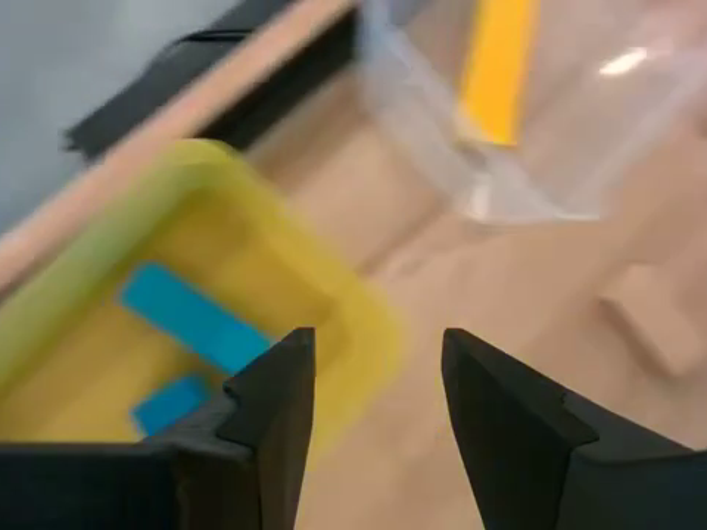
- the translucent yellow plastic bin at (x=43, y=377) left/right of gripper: left
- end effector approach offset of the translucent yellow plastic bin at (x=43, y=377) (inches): 4.1
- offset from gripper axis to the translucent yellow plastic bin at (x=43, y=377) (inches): 6.2 left and 2.9 down
